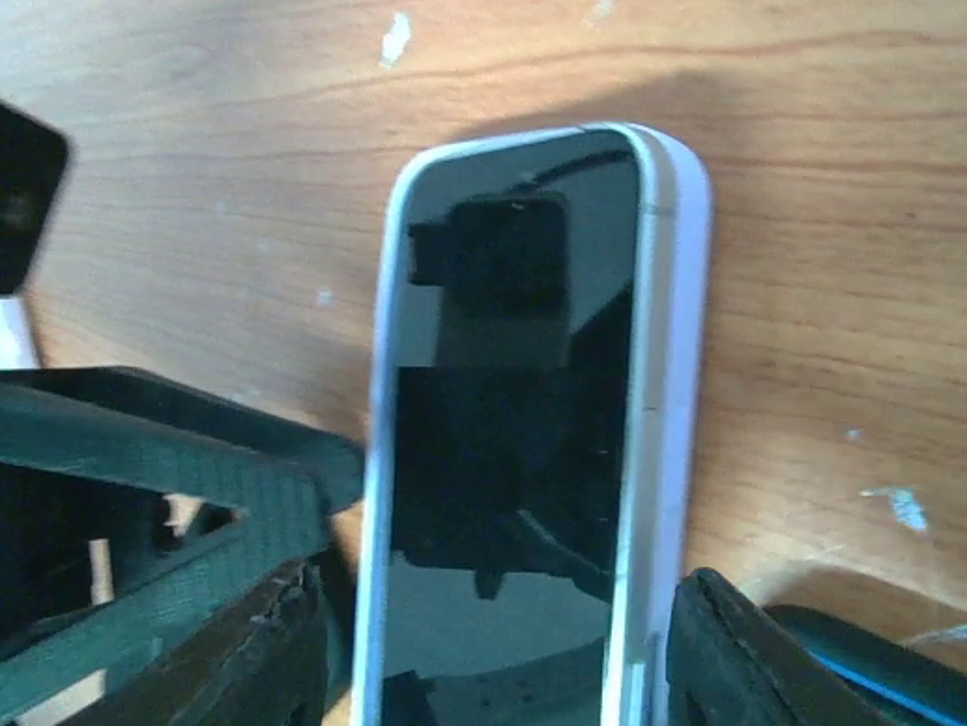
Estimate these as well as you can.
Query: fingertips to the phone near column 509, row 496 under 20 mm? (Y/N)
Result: N
